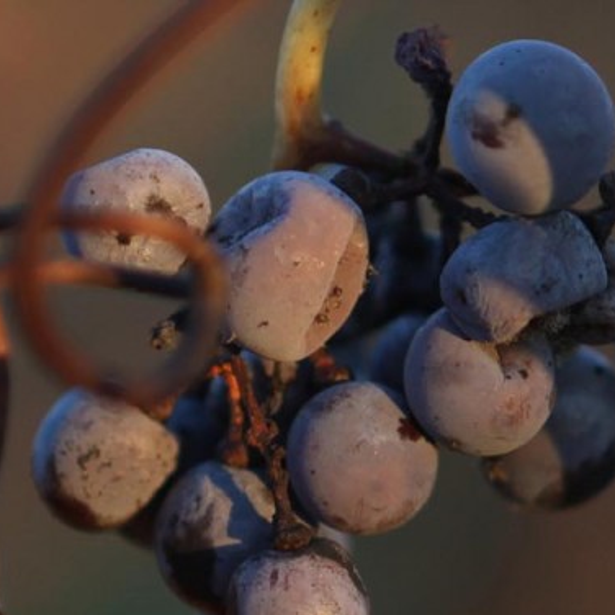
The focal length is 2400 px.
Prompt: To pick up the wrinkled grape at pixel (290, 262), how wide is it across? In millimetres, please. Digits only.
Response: 10

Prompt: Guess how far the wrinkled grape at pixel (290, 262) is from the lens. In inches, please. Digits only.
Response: 6.8

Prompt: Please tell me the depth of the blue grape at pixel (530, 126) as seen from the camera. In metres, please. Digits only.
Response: 0.171

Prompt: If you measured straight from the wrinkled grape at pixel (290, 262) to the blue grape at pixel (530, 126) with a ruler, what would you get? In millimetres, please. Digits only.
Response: 20

